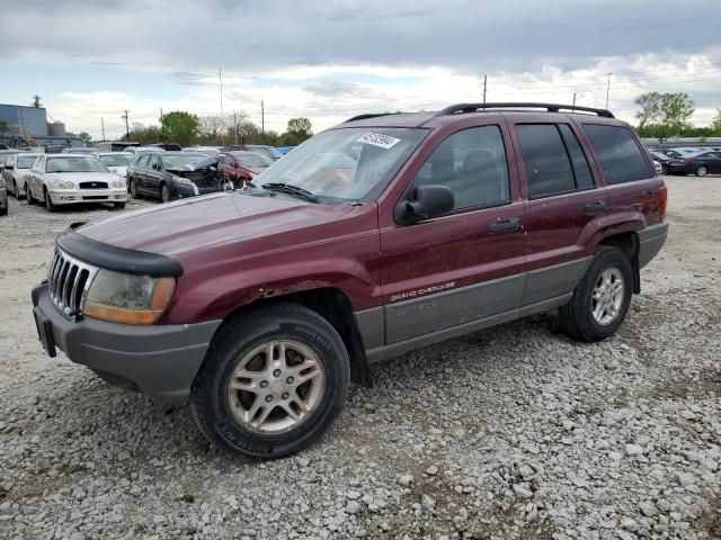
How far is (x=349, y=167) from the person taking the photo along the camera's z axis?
12.6 feet

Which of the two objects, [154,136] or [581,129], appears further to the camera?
[154,136]

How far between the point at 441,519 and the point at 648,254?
3493 millimetres

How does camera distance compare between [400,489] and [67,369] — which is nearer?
[400,489]

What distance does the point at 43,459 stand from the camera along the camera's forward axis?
3211 mm

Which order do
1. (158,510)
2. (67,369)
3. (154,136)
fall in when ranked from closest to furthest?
1. (158,510)
2. (67,369)
3. (154,136)

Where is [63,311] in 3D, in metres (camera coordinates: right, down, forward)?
(-1.56, 0.22, 3.10)

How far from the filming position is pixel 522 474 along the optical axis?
3061 mm

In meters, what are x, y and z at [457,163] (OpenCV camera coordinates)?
(0.63, -0.69, 3.81)

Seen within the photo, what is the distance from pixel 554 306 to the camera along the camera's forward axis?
4520 mm

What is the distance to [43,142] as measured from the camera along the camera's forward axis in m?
54.5

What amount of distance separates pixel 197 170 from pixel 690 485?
585 inches

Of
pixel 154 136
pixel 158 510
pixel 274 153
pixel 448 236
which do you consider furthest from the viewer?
pixel 154 136

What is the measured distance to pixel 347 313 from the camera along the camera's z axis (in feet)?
10.9

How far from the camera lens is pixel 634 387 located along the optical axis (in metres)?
4.09

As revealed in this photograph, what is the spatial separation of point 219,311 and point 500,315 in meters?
2.08

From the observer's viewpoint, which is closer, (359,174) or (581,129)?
(359,174)

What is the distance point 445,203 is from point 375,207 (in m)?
0.40

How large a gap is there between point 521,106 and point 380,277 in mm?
2073

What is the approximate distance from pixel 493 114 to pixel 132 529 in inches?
131

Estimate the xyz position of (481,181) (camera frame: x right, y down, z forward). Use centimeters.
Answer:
(80, -59, 390)

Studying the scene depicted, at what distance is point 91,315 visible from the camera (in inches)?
113

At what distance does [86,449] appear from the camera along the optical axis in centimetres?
331
